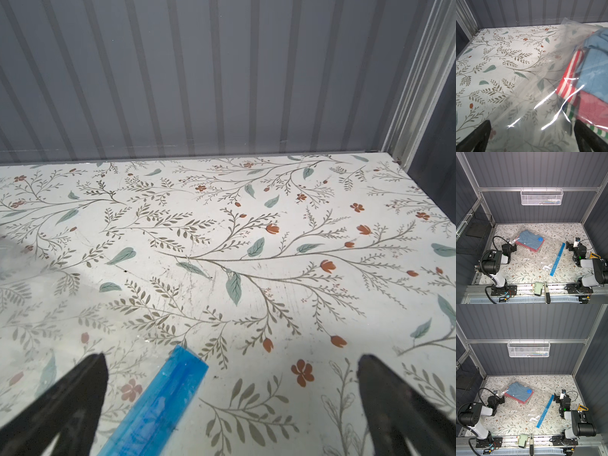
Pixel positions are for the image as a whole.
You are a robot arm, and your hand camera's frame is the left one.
For the tool to point directly at the zip strip @ (164, 399), does it move up or down in the camera picture?
Answer:
down
gripper pushed 80 mm where it points... still short of the zip strip @ (164, 399)? True or false?
Answer:
false
Horizontal alignment with the zip strip @ (164, 399) requires moving which way, left or right?
Answer:
left
